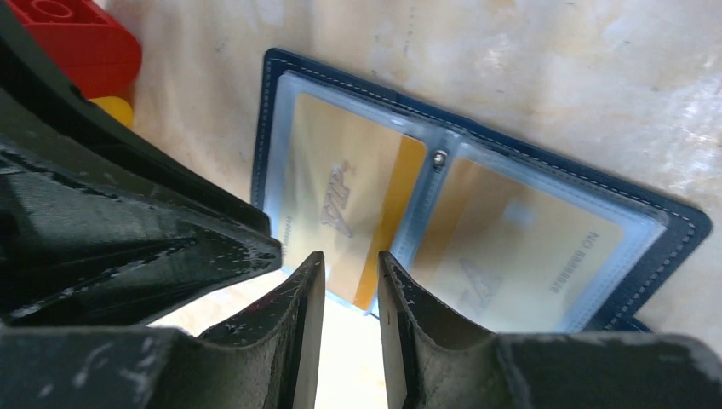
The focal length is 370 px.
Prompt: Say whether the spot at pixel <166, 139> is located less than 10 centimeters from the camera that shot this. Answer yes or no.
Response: No

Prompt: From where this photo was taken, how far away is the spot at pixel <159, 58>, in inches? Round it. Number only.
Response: 7

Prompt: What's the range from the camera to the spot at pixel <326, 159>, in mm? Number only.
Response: 145

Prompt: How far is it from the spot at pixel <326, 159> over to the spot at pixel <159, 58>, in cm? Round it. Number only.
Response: 11

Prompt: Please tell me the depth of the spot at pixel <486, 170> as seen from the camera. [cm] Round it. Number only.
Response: 12

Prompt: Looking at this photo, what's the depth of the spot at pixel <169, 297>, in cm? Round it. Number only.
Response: 13

